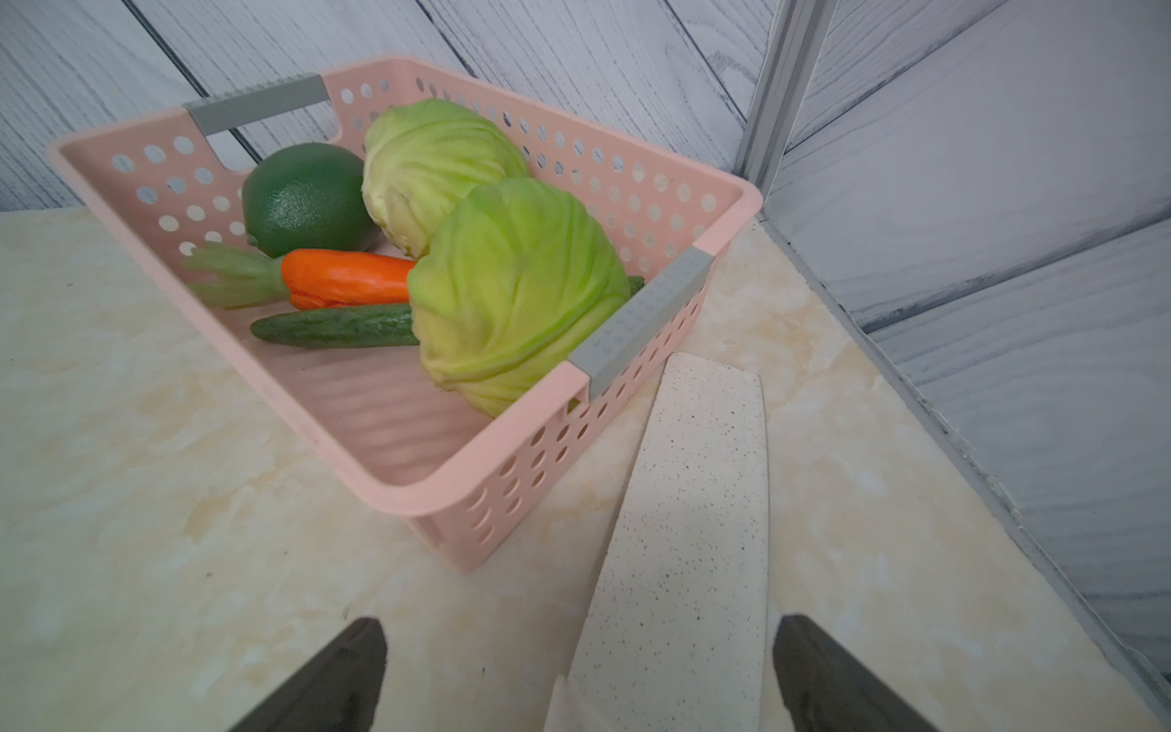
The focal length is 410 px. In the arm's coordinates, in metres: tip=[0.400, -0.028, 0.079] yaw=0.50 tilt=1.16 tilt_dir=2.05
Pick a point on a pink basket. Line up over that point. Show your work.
Pink basket: at (444, 488)
Going straight down, the gripper lands at: (576, 660)
Error right in the picture: about -0.033 m
Error up in the picture: about 0.021 m
Picture right, in the arm's axes = (cos(yaw), sin(yaw)) = (cos(0.50), sin(0.50)) = (0.878, 0.479)
Picture up, in the arm's axes = (-sin(yaw), cos(yaw)) = (-0.479, 0.878)
Move = error right * picture right + error up * picture up = -0.033 * (0.878, 0.479) + 0.021 * (-0.479, 0.878) = (-0.039, 0.003) m
New position = tip + move = (0.400, -0.028) + (-0.039, 0.003) = (0.361, -0.025) m
Length of the move = sqrt((-0.039)^2 + 0.003^2) = 0.039 m
Lined up before the move (within 0.02 m)? 0.039 >= 0.02, so no
